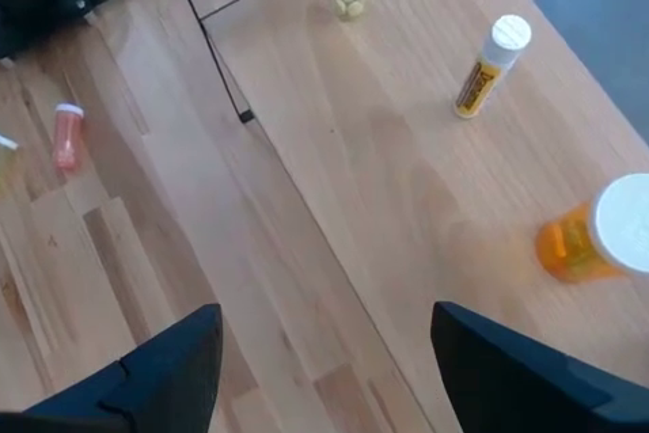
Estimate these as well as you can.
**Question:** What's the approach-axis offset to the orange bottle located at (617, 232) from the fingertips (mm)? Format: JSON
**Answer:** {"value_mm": 85}

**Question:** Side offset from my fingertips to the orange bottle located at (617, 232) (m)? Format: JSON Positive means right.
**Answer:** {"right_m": 0.132}

